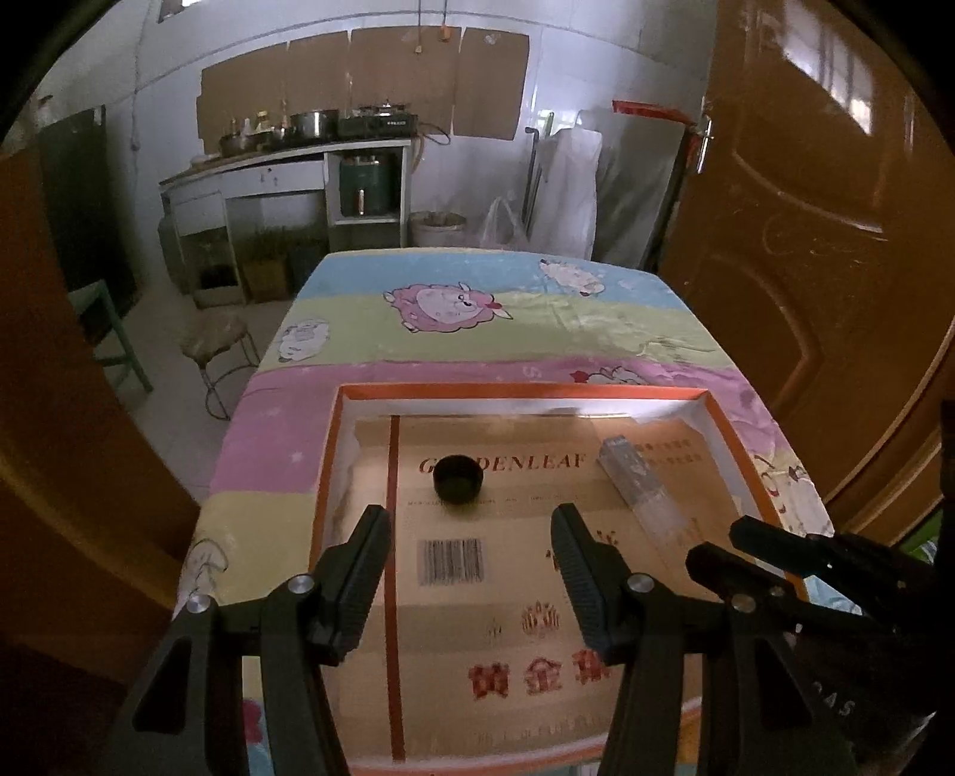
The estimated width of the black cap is 0.029 m.
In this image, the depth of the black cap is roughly 0.220 m.
